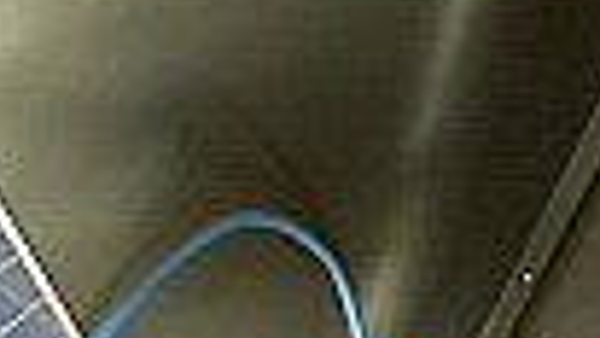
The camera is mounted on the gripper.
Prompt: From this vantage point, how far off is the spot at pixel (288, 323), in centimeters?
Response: approximately 18.3 centimeters

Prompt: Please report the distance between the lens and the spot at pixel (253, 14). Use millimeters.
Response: approximately 152 millimeters

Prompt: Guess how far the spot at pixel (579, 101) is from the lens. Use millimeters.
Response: approximately 150 millimeters

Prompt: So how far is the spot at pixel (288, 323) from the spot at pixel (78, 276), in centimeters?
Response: approximately 7.3 centimeters

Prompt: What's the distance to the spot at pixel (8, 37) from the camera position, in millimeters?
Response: approximately 133 millimeters

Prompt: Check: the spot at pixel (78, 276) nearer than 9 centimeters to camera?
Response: no

